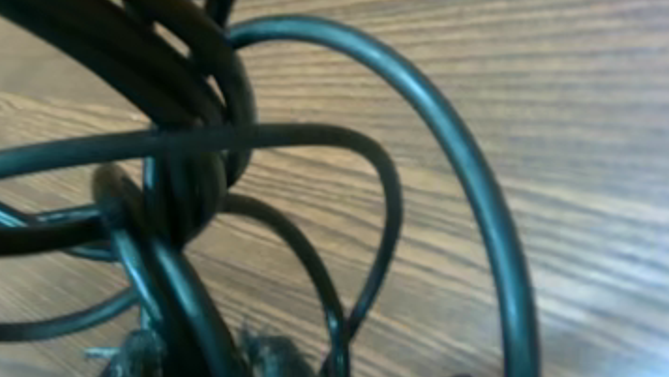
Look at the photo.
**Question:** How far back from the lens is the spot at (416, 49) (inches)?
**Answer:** The distance from the camera to the spot at (416, 49) comes out to 13 inches.

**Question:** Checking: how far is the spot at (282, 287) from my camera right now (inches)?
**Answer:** The estimated depth of the spot at (282, 287) from the camera is 12 inches.

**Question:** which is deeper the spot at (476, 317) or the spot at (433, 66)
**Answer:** As for the spot at (476, 317) and the spot at (433, 66), the farther away is the spot at (433, 66).

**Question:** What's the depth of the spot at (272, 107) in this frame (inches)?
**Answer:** The camera depth at the spot at (272, 107) is 14 inches.

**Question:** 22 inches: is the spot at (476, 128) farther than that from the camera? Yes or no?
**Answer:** No

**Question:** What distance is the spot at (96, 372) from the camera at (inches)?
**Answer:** In camera coordinates, the spot at (96, 372) has a depth of 13 inches.

